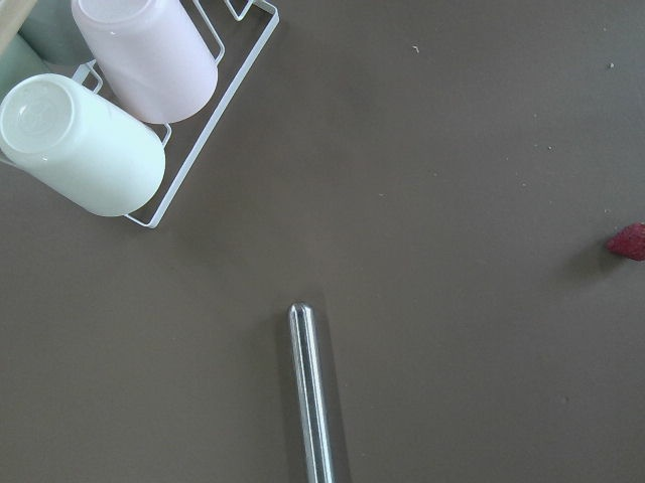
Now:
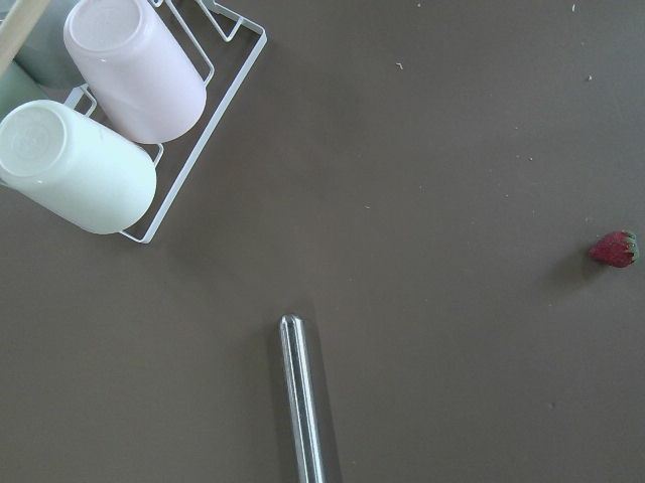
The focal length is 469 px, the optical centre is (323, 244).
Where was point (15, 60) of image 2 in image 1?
[20, 34]
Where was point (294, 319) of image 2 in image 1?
[304, 308]
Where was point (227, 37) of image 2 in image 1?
[238, 16]
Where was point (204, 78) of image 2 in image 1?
[215, 57]
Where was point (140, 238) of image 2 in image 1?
[146, 223]
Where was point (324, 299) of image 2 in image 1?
[334, 288]
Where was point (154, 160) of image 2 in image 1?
[163, 141]
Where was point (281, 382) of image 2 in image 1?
[289, 372]
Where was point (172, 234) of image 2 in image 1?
[179, 219]
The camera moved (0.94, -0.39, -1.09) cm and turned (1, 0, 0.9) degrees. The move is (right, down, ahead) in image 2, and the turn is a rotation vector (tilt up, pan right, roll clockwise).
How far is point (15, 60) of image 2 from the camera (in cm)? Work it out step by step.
Same point in image 1: (20, 34)
Lens distortion: small
Corrected for the turn = (20, 34) rotated by (-1, 0, -0.9) degrees = (19, 48)
Shift in y = 48 − 60 = -12 px
Pixels from centre = 48 − 244 = -196 px
Depth = (focal length × move down − pixels from centre × move ahead) / shift = (469 × (-0.39) − (-196) × (-1.09)) / (-12) = (-182.91 − 213.64) / (-12) = -396.55 / (-12) = 33.0 cm
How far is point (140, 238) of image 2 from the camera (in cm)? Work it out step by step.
Same point in image 1: (146, 223)
Lens distortion: small
Corrected for the turn = (146, 223) rotated by (-1, 0, -0.9) degrees = (146, 234)
Shift in x = 146 − 140 = 6 px, too small to triangulate
Estimated depth ≈ 43.2 cm
